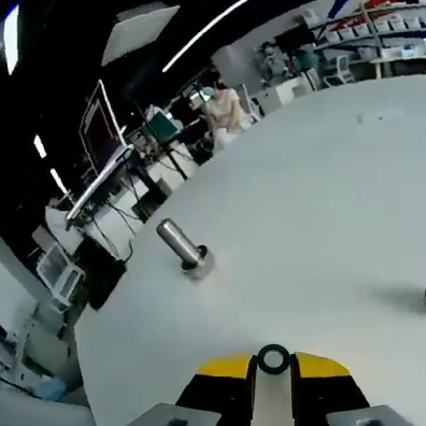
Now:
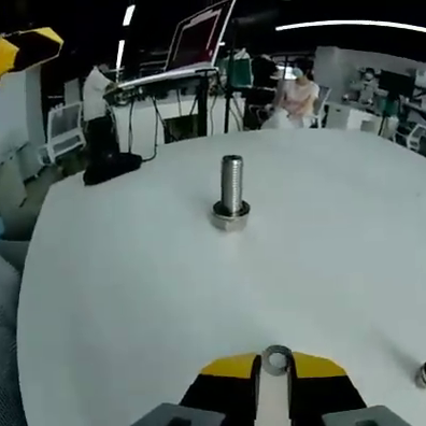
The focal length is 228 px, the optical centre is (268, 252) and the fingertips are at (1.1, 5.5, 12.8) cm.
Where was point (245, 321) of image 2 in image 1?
[239, 342]
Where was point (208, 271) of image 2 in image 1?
[199, 320]
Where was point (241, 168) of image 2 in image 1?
[175, 225]
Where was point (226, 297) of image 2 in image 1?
[218, 332]
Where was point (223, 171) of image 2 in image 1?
[164, 237]
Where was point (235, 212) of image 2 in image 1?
[198, 259]
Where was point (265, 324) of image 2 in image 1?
[256, 334]
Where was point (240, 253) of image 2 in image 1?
[217, 289]
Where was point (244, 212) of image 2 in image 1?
[205, 253]
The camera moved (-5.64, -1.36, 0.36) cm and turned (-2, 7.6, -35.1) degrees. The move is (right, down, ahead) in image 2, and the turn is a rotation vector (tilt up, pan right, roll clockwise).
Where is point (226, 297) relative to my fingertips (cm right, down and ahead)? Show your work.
Match in image 1: (218, 332)
Lens distortion: too large to triangulate
Depth by eye ≈ 15.5 cm
Right of the camera = (x - centre x) * depth / focal length = (226 - 268) * 15.5 / 228 = -2.9 cm
Down from the camera = (y - centre y) * depth / focal length = (297 - 252) * 15.5 / 228 = 3.1 cm
Offset = (right, down, depth) - fingertips = (-2.9, 3.1, 15.5) - (1.1, 5.5, 12.8) = (-4.0, -2.4, 2.7) cm
Would closing now pinch that exact spot? no
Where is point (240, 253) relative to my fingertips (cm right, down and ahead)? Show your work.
Match in image 1: (217, 289)
Lens distortion: small
Without the rotation = (217, 289) rotated by (2, -7.6, 35.1) degrees = (176, 236)
Shift in x = 176 - 240 = -64 px
Pixels from centre = 176 - 268 = -92 px
Depth = (focal length * move right - pixels from centre * move ahead) / shift = (228 * (-5.64) - (-92) * 0.36) / (-64) = (-1285.92 - (-33.12)) / (-64) = -1252.8 / (-64) = 19.6 cm
Right of the camera = (x - centre x) * depth / focal length = (240 - 268) * 19.6 / 228 = -2.4 cm
Down from the camera = (y - centre y) * depth / focal length = (253 - 252) * 19.6 / 228 = 0.1 cm
Offset = (right, down, depth) - fingertips = (-2.4, 0.1, 19.6) - (1.1, 5.5, 12.8) = (-3.5, -5.4, 6.8) cm
Would closing now pinch that exact spot? no
